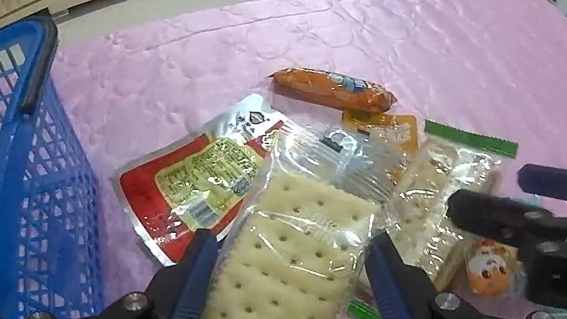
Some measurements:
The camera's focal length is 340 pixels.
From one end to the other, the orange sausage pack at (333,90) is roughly one hundred three millimetres.
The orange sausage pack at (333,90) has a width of twenty-nine millimetres.
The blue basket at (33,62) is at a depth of one hundred thirty millimetres.
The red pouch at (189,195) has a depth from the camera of two hundred twenty-one millimetres.
